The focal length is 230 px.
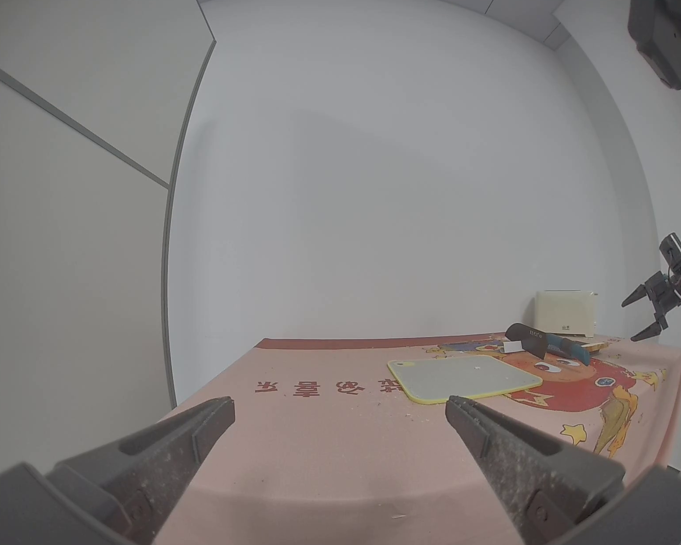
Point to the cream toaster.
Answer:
(565, 313)

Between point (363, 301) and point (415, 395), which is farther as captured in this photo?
point (363, 301)

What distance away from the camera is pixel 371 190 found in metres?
0.777

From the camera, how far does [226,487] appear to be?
12.6cm

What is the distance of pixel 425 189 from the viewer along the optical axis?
78.9cm

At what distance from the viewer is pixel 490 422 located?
0.066 meters

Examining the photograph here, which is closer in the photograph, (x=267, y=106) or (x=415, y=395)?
(x=415, y=395)

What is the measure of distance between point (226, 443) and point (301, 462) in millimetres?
86

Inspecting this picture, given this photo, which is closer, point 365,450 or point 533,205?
point 365,450

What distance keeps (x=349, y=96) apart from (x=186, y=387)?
4.276 ft

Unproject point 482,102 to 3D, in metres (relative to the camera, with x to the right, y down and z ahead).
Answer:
(0.674, -0.813, 0.844)

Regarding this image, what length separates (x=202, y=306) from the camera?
71.5 cm

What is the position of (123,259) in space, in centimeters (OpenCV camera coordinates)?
(-40.9, -3.3, 32.8)

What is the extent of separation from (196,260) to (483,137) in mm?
1254

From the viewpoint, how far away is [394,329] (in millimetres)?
743

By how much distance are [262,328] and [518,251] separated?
101.6 cm

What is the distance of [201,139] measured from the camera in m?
0.766

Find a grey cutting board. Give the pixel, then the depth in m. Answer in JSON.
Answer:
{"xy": [464, 377], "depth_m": 0.363}

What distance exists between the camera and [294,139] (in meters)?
0.780
